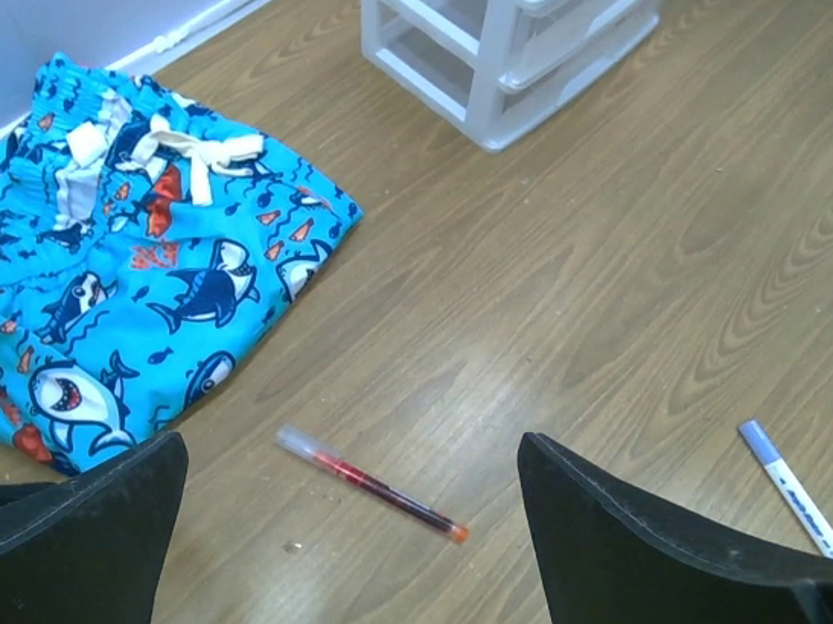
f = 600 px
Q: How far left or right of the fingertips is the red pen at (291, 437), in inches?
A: From here, 2.0 inches to the left.
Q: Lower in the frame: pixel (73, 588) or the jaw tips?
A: In the frame, pixel (73, 588) appears lower than the jaw tips.
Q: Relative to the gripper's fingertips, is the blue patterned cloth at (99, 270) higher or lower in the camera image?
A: In the camera image, the blue patterned cloth at (99, 270) appears higher than the gripper's fingertips.
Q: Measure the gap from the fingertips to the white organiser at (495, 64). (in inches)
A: approx 15.1 inches
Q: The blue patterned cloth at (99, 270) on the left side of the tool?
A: Yep.
